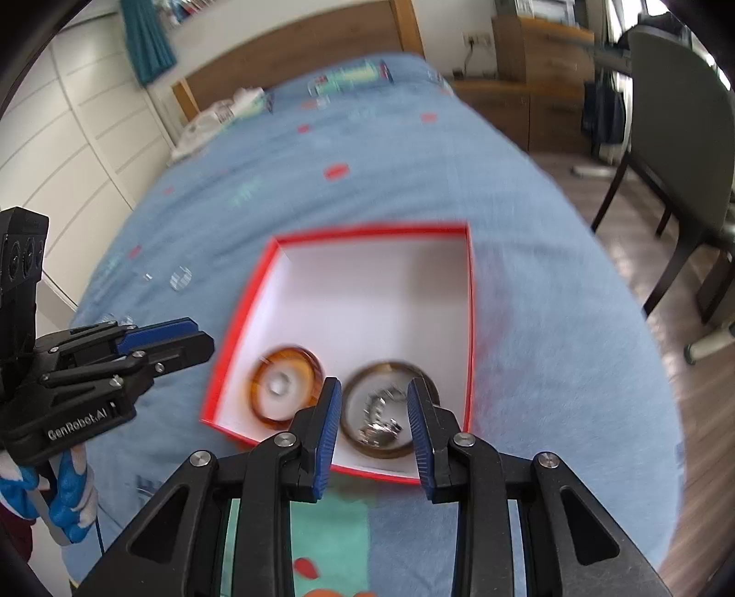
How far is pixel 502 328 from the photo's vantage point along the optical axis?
0.209 metres

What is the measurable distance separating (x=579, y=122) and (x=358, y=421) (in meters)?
1.833

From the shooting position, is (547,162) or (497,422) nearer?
(497,422)

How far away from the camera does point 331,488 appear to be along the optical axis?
6.78 inches

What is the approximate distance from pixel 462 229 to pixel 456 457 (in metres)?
0.203

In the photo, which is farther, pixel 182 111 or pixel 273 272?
pixel 182 111

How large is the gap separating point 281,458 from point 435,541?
0.139m

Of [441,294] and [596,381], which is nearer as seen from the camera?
[596,381]

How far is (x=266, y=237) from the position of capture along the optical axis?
0.363 meters

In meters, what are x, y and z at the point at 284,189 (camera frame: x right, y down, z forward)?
(-0.154, -0.213, 0.440)

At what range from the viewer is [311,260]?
0.992 ft

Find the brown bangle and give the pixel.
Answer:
(388, 409)

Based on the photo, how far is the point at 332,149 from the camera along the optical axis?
512 millimetres

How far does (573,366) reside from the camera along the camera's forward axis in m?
0.176

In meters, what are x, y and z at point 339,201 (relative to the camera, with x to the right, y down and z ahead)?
(-0.047, -0.154, 0.368)

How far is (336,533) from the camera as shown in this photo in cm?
15.1

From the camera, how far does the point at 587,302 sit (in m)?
0.203
